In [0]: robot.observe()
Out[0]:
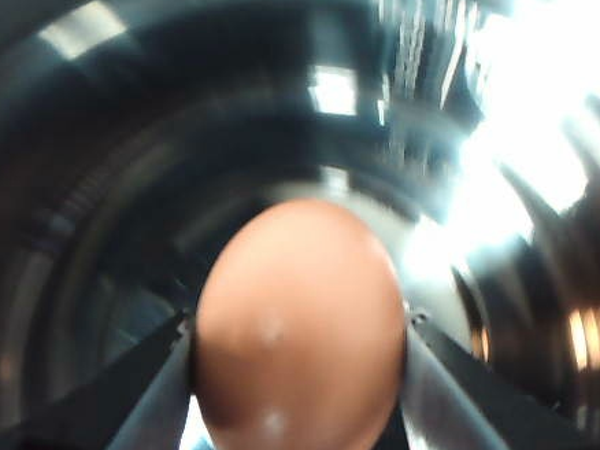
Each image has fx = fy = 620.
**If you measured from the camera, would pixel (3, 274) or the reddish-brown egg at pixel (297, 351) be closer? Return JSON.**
{"result": "reddish-brown egg at pixel (297, 351)"}

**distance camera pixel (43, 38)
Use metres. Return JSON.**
{"result_m": 0.165}

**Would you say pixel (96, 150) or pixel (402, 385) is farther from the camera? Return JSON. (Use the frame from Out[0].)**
{"result": "pixel (96, 150)"}

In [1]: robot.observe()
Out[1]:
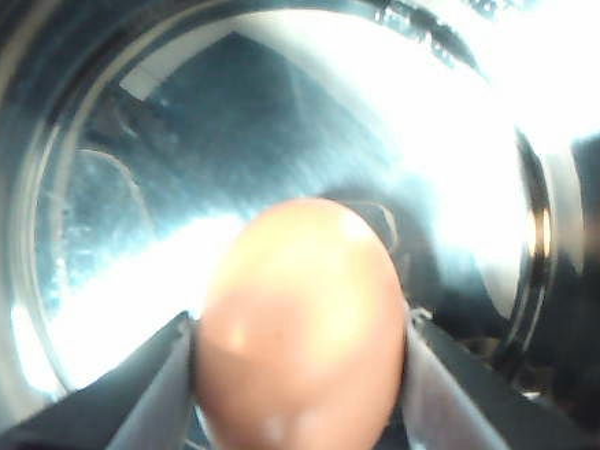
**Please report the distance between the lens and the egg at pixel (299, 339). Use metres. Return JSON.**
{"result_m": 0.105}

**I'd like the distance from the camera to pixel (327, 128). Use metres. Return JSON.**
{"result_m": 0.159}

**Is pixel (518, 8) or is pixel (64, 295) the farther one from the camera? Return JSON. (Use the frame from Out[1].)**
{"result": "pixel (64, 295)"}

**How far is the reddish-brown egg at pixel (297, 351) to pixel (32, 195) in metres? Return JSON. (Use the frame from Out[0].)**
{"result_m": 0.115}

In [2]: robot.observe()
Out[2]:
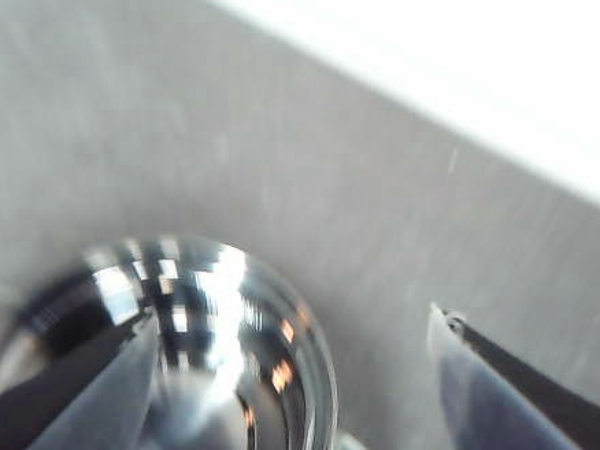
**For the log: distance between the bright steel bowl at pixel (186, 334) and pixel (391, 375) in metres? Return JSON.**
{"result_m": 0.192}

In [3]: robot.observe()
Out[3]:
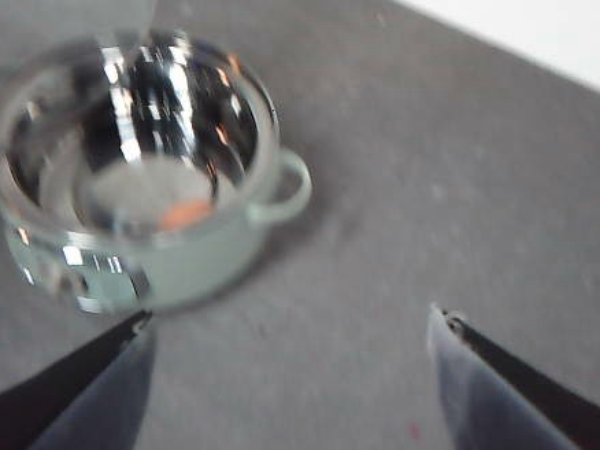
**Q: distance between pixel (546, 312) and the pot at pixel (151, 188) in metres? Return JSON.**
{"result_m": 0.402}

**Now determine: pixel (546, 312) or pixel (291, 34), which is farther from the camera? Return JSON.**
{"result": "pixel (291, 34)"}

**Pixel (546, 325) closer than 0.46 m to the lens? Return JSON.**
{"result": false}

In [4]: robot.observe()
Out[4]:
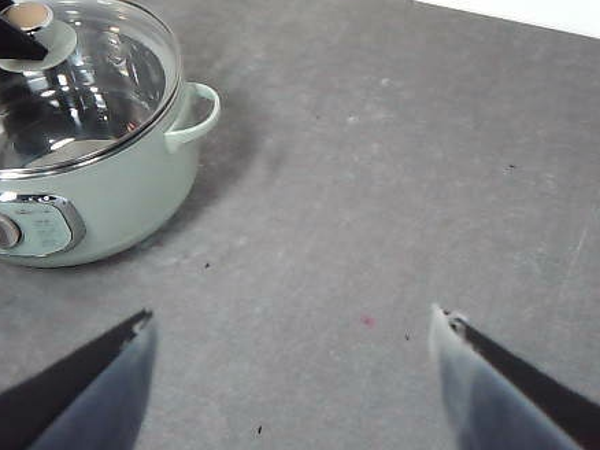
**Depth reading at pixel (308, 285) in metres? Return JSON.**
{"result_m": 0.563}

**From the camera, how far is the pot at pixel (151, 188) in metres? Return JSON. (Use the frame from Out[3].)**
{"result_m": 0.607}

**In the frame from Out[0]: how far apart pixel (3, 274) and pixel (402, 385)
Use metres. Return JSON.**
{"result_m": 0.122}

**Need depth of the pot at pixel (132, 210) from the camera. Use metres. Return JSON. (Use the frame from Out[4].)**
{"result_m": 0.526}

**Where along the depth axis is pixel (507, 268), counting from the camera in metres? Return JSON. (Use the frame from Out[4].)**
{"result_m": 0.578}

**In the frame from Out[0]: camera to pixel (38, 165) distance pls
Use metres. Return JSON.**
{"result_m": 0.180}

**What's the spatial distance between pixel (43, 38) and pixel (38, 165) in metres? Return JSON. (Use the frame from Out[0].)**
{"result_m": 0.037}

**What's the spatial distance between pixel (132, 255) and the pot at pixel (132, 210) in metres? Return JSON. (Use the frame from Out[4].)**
{"result_m": 0.069}

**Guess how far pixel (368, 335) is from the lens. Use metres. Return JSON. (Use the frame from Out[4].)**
{"result_m": 0.533}

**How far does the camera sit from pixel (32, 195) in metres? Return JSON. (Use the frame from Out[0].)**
{"result_m": 0.183}

